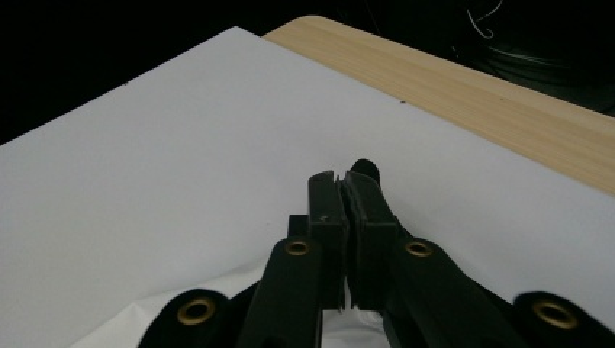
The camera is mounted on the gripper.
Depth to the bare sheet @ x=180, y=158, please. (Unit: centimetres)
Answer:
21
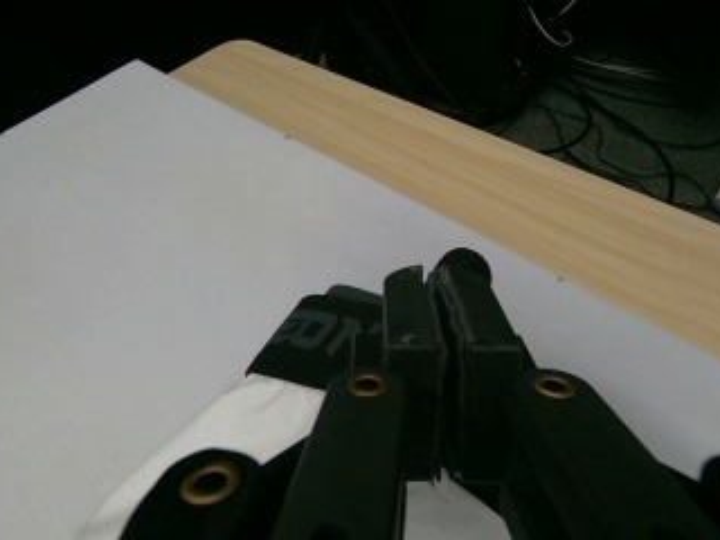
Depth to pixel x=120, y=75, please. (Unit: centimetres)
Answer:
42
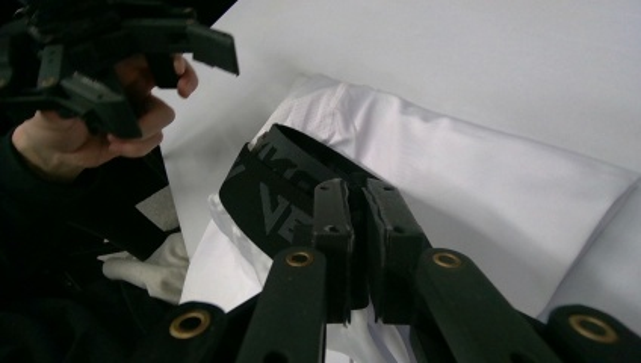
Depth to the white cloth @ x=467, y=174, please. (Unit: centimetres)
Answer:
17
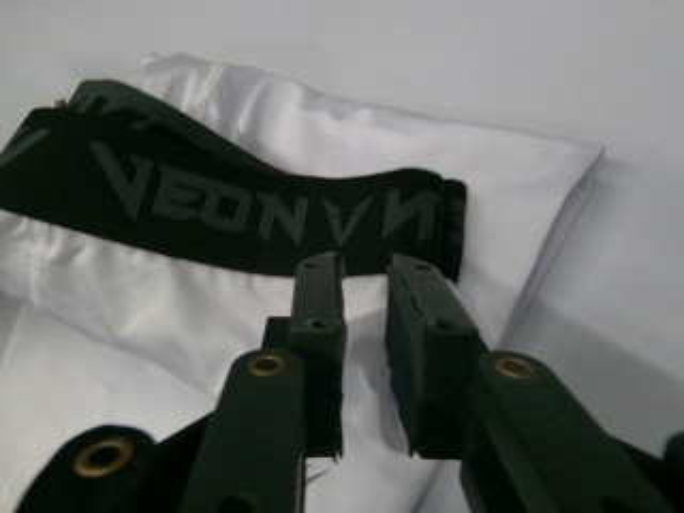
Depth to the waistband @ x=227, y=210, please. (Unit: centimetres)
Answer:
16
